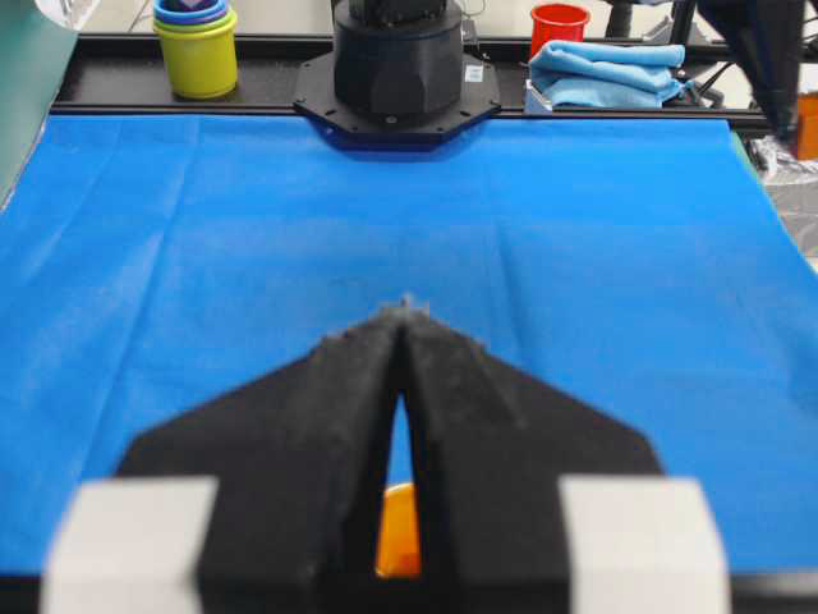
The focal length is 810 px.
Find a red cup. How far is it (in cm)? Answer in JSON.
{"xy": [559, 24], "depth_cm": 93.9}
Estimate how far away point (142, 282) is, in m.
0.628
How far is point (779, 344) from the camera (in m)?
0.582
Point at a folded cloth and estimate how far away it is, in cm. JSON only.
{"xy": [609, 70], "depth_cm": 88.2}
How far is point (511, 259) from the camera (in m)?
0.659
